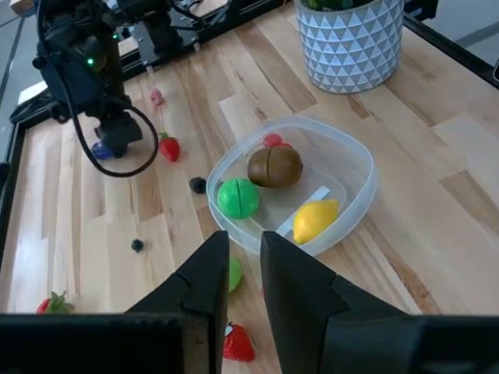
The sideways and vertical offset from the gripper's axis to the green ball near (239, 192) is 0.011 metres to the right and 0.075 metres down.
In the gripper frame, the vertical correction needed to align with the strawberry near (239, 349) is 0.192 metres down.
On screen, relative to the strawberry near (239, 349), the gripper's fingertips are higher.
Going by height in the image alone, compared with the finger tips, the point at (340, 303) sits lower.
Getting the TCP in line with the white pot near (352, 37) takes 0.150 metres to the right and 0.091 metres up.
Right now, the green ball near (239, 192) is 0.265 metres from the gripper tips.
